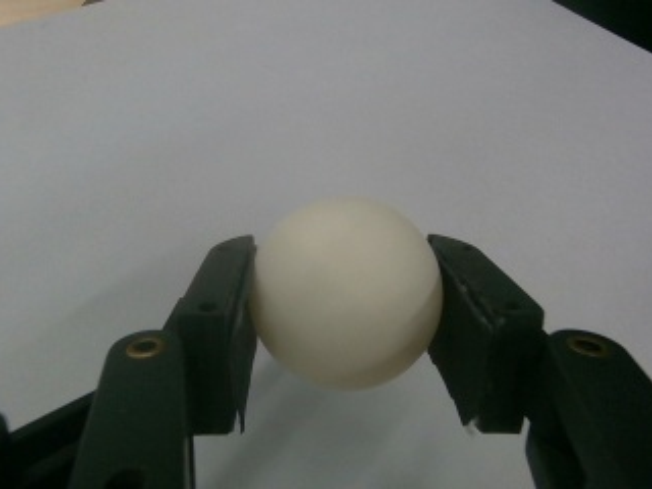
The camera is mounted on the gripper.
- What's the distance from my viewpoint to the cream-white ball at (345, 292)?
[A] 0.116 metres
[B] 0.069 metres
- B
- Camera distance of the point at (365, 31)?
[A] 0.509 metres
[B] 0.259 metres
- B
- How far away from the viewer does the point at (13, 194) sit?
[A] 0.311 metres
[B] 0.149 metres
[C] 0.215 metres
[D] 0.451 metres
- B
- Calculate the distance from the point at (465, 178) to the cream-white ball at (345, 292).
[A] 0.314 metres
[B] 0.073 metres
[C] 0.152 metres
- C
- From this vantage point, how far off is the point at (547, 25)?
[A] 0.313 metres
[B] 0.611 metres
[C] 1.194 metres
- A
- Estimate the distance from the camera to the point at (219, 88).
[A] 0.056 metres
[B] 0.107 metres
[C] 0.388 metres
[D] 0.204 metres
- D
